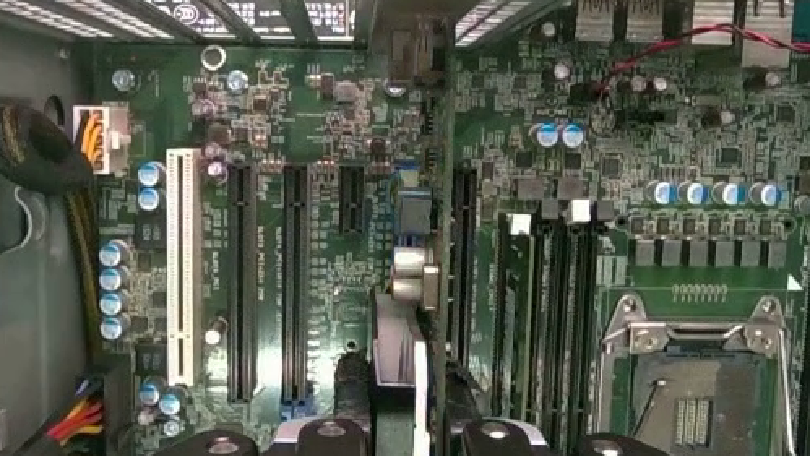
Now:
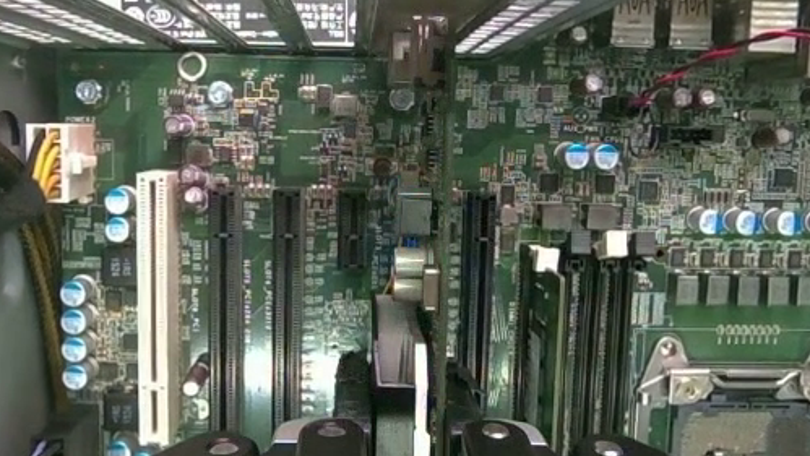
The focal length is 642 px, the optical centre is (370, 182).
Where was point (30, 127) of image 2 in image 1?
[76, 109]
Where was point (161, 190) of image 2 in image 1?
[187, 164]
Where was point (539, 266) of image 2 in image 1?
[514, 230]
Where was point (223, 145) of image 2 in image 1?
[240, 126]
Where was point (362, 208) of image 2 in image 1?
[361, 181]
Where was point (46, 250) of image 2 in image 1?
[87, 217]
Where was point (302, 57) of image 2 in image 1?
[309, 50]
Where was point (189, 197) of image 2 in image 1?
[211, 170]
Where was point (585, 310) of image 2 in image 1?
[556, 271]
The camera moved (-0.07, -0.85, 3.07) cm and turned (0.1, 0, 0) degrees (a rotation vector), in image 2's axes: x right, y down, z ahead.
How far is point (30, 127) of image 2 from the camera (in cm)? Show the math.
Same point in image 1: (76, 109)
Lens distortion: small
Without the rotation = (76, 109) rotated by (-0.1, 0, 0) degrees = (76, 110)
Disparity in x = 76 − 30 = 46 px
Pixels from centre = 76 − 370 = -294 px
Depth = (focal length × move right − pixels from centre × move ahead) ÷ disparity = (642 × (-0.07) − (-294) × 3.07) ÷ 46 = (-44.94 − (-902.58)) ÷ 46 = 857.64 ÷ 46 = 18.6 cm
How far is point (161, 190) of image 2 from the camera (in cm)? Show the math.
Same point in image 1: (187, 164)
Lens distortion: small
Without the rotation = (187, 164) rotated by (-0.1, 0, 0) degrees = (187, 165)
Disparity in x = 187 − 161 = 26 px
Pixels from centre = 187 − 370 = -183 px
Depth = (focal length × move right − pixels from centre × move ahead) ÷ disparity = (642 × (-0.07) − (-183) × 3.07) ÷ 26 = (-44.94 − (-561.81)) ÷ 26 = 516.87 ÷ 26 = 19.9 cm
